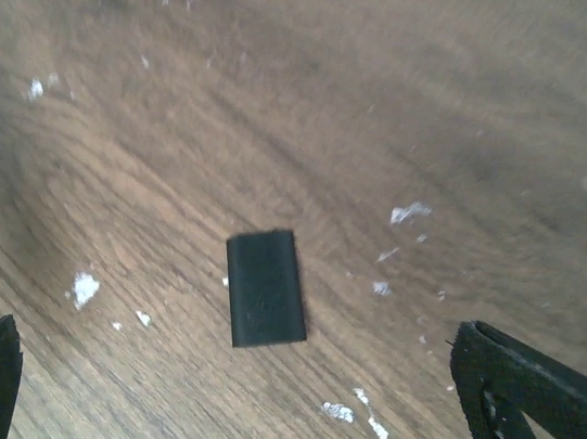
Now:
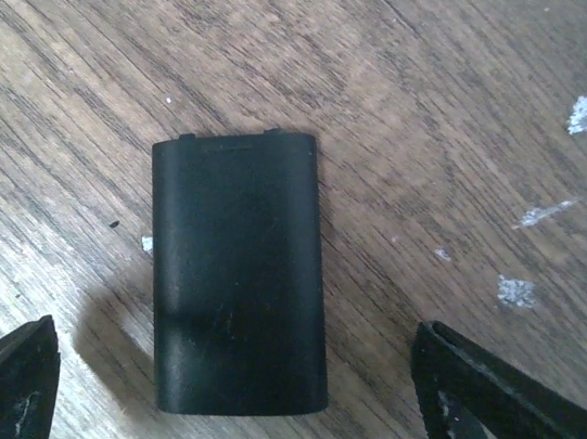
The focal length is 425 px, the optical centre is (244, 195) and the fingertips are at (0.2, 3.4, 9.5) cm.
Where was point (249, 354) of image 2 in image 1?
[271, 317]
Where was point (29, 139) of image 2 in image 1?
[172, 241]
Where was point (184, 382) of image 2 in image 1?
[244, 332]
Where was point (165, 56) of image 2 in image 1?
[229, 204]
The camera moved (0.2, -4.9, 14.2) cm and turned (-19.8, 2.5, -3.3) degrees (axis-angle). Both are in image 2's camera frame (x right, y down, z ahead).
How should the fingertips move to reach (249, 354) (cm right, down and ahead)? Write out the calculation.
Match in image 1: (271, 317)
Lens distortion: small
With the camera's turn undone = (271, 317) rotated by (19.8, -2.5, 3.3) degrees = (249, 168)
Disparity in y = 168 - 354 = -186 px
Pixels from centre = 168 - 195 = -27 px
Depth = (focal length * move down - pixels from centre * move ahead) / disparity = (425 * (-4.9) - (-27) * 14.2) / (-186) = (-2082.5 - (-383.4)) / (-186) = -1699.1 / (-186) = 9.1 cm
Right of the camera = (x - centre x) * depth / focal length = (249 - 244) * 9.1 / 425 = 0.1 cm
Down from the camera = (y - centre y) * depth / focal length = (354 - 195) * 9.1 / 425 = 3.4 cm
From the fingertips = (right, down, depth) - fingertips = (0.1, 3.4, 9.1) - (0.2, 3.4, 9.5) = (-0.1, 0.0, -0.4) cm
Is that point where the fingertips would close? yes
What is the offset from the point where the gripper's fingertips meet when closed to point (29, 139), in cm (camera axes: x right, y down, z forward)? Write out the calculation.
Match in image 1: (172, 241)
Lens distortion: small
With the camera's turn undone = (172, 241) rotated by (19.8, -2.5, 3.3) degrees = (152, 87)
Disparity in x = 152 - 29 = 123 px
Pixels from centre = 152 - 244 = -92 px
Depth = (focal length * move right - pixels from centre * move ahead) / disparity = (425 * 0.2 - (-92) * 14.2) / 123 = (85 - (-1306.4)) / 123 = 1391.4 / 123 = 11.3 cm
Right of the camera = (x - centre x) * depth / focal length = (29 - 244) * 11.3 / 425 = -5.7 cm
Down from the camera = (y - centre y) * depth / focal length = (139 - 195) * 11.3 / 425 = -1.5 cm
From the fingertips = (right, down, depth) - fingertips = (-5.7, -1.5, 11.3) - (0.2, 3.4, 9.5) = (-5.9, -4.9, 1.8) cm
Is that point where the fingertips would close? no
